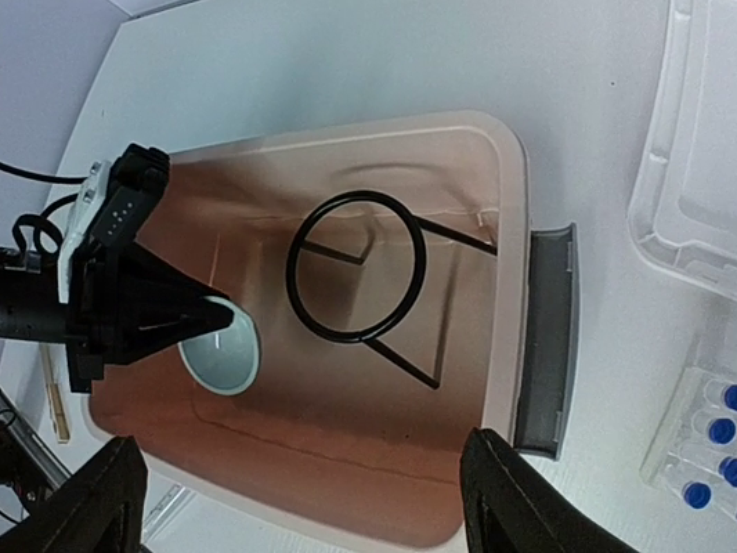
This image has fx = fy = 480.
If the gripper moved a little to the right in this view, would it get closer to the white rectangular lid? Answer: yes
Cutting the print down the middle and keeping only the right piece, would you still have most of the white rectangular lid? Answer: yes
